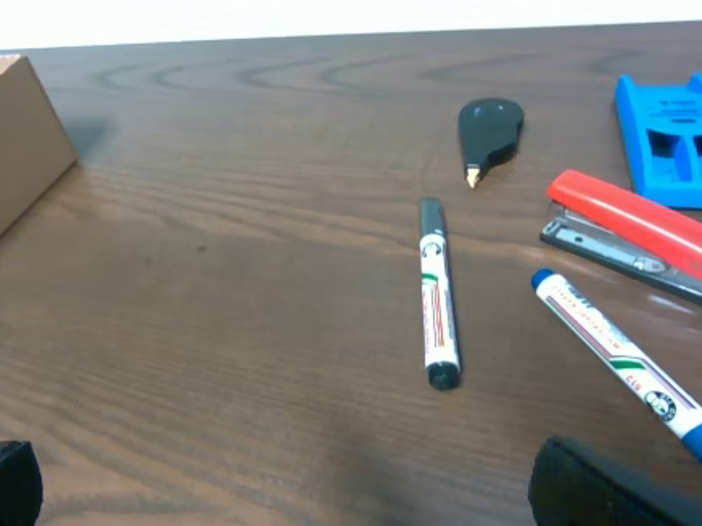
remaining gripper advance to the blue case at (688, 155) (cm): 24.0
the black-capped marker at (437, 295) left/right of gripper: right
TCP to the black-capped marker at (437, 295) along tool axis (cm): 17.7
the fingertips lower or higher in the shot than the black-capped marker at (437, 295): lower
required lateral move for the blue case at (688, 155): right
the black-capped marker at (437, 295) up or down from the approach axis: down
